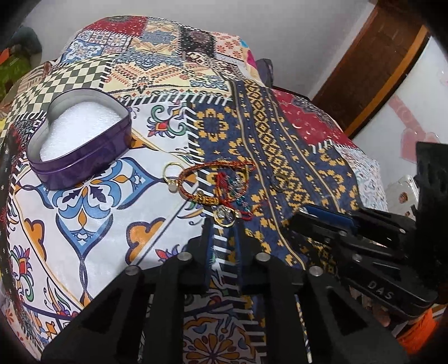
sensor-to-heart-shaped tin at (81,140) distance:
10.0 centimeters.
the spot at pixel (213,133) / the heart-shaped tin at (81,140) distance:
13.8 centimeters.
farther from lens, the spot at pixel (213,133) or the spot at pixel (186,213):
The spot at pixel (213,133).
the spot at pixel (217,278) distance from lens:
10.7 centimeters.
more distant: the spot at pixel (247,125) or the spot at pixel (163,89):
The spot at pixel (247,125).
